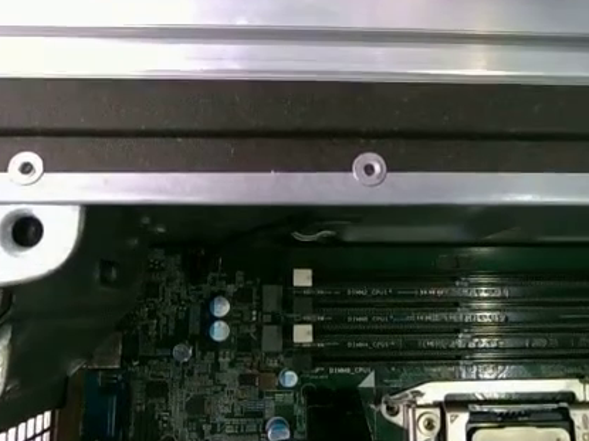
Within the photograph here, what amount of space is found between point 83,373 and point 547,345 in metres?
0.179

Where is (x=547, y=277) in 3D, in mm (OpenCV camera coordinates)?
(103, 23, 231)

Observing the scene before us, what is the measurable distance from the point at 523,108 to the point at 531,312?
167 millimetres

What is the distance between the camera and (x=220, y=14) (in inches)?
10.26

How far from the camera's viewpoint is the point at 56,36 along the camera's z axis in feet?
0.839

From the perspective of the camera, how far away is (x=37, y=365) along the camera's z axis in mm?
121

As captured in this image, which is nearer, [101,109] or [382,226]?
[101,109]

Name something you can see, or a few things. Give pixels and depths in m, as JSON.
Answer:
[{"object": "case wall", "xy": [338, 107], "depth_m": 0.082}]

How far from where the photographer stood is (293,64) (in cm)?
25.9

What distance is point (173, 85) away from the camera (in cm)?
8.2

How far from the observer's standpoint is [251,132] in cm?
8.2

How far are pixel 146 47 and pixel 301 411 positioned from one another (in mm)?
174

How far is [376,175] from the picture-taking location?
0.272 feet

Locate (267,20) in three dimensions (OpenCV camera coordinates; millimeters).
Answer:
(-13, -95, 261)

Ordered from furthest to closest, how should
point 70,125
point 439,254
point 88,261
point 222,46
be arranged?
point 222,46
point 439,254
point 88,261
point 70,125

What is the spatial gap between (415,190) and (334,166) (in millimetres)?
12

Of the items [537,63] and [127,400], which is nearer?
[127,400]

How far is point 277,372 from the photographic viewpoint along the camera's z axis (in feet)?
0.730
